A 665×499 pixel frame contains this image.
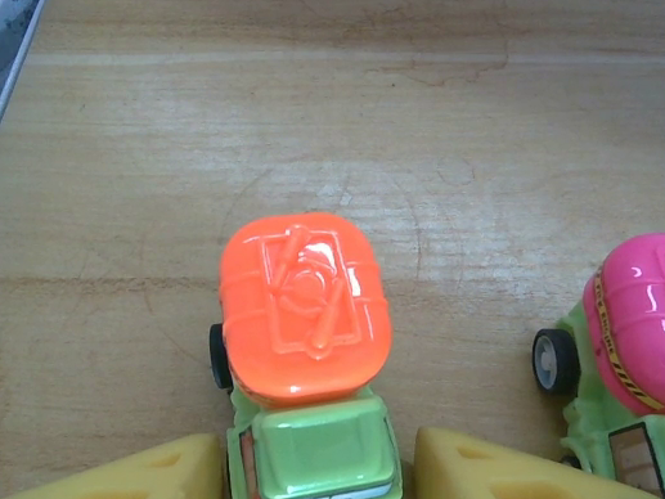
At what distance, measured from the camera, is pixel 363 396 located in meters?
0.079

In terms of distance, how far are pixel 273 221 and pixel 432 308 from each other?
46 millimetres

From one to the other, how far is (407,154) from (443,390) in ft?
0.196

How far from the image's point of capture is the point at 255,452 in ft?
0.241

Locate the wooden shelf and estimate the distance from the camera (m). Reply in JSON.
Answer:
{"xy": [284, 85], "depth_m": 0.140}

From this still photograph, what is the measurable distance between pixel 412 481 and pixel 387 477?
0.94 inches

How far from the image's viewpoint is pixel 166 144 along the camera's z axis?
13.0 centimetres

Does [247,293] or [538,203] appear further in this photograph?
[538,203]

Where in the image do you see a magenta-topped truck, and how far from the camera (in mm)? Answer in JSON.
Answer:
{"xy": [657, 329], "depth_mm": 76}

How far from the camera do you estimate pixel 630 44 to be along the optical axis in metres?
0.150

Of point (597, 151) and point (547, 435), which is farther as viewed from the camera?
point (597, 151)

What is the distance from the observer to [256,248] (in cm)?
7.9

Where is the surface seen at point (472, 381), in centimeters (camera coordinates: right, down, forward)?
(2.9, 2.7, 10.4)

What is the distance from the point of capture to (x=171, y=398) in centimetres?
10.1

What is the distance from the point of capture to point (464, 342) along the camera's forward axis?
108 mm

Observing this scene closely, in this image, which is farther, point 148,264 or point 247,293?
point 148,264

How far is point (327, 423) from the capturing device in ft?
0.243

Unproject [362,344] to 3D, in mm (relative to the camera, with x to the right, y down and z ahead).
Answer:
(4, 14, 75)

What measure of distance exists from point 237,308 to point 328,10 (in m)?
0.115
